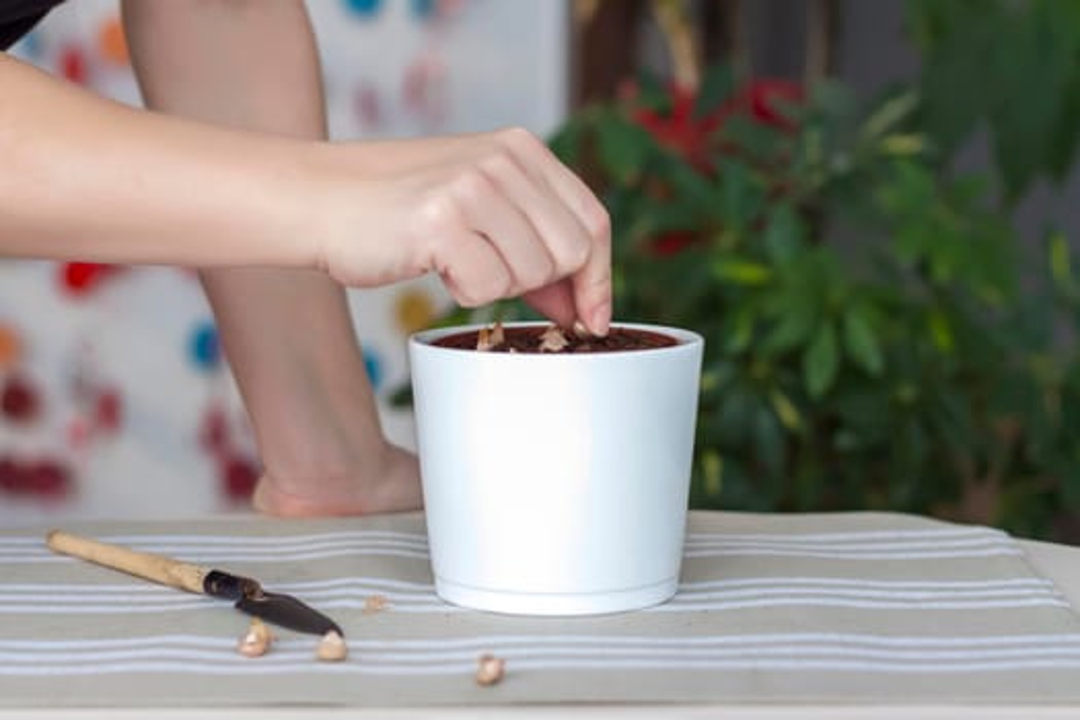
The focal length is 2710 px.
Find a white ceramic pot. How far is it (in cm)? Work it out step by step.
Location: (556, 472)
Endpoints: (424, 480), (690, 463)
Size in the image = sqrt((690 - 424)^2 + (480 - 463)^2) = 267 px
Physical size ≈ 13.3 cm
Distance = focal length * physical size / size in the image = 2710 * 13.3 / 267 = 135.0 cm
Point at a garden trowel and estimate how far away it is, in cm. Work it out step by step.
Location: (198, 583)
Endpoints: (48, 535), (344, 634)
Size in the image = sqrt((344 - 48)^2 + (634 - 535)^2) = 312 px
Physical size ≈ 15.8 cm
Distance = focal length * physical size / size in the image = 2710 * 15.8 / 312 = 137.2 cm
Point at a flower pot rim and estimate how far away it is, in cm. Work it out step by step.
Location: (550, 356)
Endpoints: (410, 342), (704, 342)
Size in the image = 704 - 410 = 294 px
Physical size ≈ 15.3 cm
Distance = focal length * physical size / size in the image = 2710 * 15.3 / 294 = 141.0 cm
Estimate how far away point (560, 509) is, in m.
1.344
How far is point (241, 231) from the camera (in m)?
1.322
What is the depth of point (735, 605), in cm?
135.9
